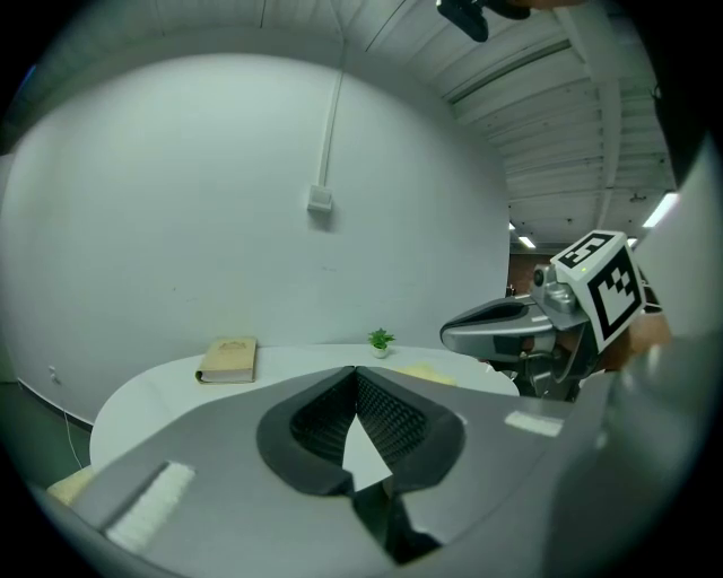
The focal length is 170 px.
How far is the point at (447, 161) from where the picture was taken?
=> 90.5cm.
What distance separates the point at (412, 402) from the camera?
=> 6.4cm.
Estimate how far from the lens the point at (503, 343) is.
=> 10.6cm.
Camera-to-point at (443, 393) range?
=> 6.8cm.
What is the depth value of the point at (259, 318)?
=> 57.9cm.
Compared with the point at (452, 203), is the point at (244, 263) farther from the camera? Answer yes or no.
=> No.
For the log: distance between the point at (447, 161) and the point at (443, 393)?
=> 134.3cm.
